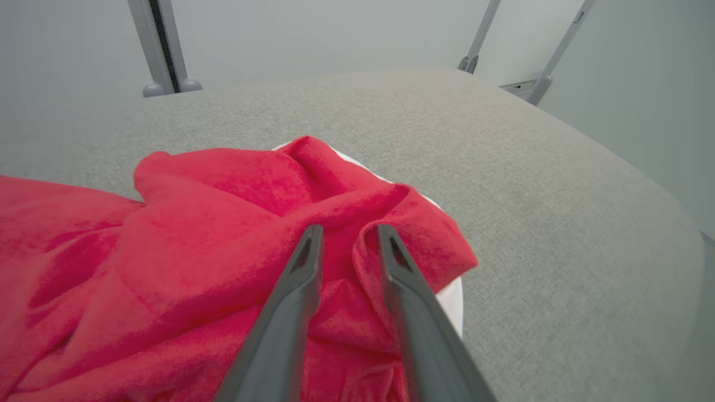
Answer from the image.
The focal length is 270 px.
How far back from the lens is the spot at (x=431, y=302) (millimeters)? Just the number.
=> 74
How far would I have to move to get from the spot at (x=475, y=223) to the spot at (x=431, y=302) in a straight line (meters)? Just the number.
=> 0.16
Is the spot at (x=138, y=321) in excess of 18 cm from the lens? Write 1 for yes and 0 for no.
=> 0
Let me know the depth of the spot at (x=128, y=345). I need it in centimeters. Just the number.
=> 7
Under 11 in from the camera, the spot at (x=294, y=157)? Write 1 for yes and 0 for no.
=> 1
